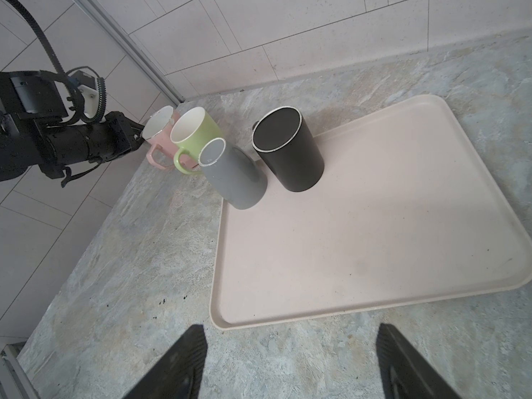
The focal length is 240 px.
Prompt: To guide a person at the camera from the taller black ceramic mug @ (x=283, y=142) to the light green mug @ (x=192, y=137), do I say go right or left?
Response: Left.

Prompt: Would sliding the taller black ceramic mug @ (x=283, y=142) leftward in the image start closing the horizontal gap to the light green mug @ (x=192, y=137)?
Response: Yes.

